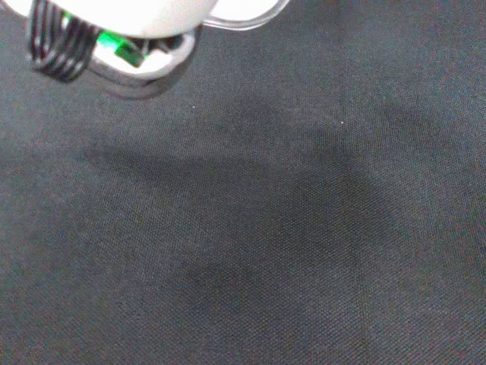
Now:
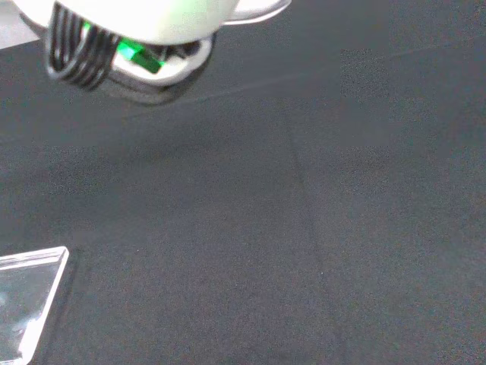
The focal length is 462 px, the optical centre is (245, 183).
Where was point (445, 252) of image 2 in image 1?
out of view
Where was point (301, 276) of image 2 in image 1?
[300, 118]
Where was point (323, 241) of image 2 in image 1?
[349, 74]
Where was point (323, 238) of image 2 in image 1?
[348, 69]
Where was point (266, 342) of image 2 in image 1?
[219, 208]
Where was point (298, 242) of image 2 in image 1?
[306, 66]
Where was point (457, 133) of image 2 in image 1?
out of view
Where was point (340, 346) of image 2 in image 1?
[344, 243]
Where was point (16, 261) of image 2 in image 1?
out of view
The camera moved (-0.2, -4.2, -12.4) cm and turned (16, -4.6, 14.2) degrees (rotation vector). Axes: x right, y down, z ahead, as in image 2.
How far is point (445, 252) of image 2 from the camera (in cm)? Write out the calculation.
Same point in image 1: out of view, so can't triangulate
Depth ≈ 29.2 cm
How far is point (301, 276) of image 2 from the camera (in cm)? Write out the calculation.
Same point in image 1: (300, 118)
Lens distortion: small
With the camera's turn undone = (300, 118) rotated by (-16, 4.6, -14.2) degrees = (336, 230)
Disparity in y = 230 − 276 = -46 px
Pixels from centre = 230 − 183 = 47 px
Depth = (focal length × move down − pixels from centre × move ahead) ÷ disparity = (462 × (-4.2) − 47 × (-12.4)) ÷ (-46) = (-1940.4 − (-582.8)) ÷ (-46) = -1357.6 ÷ (-46) = 29.5 cm
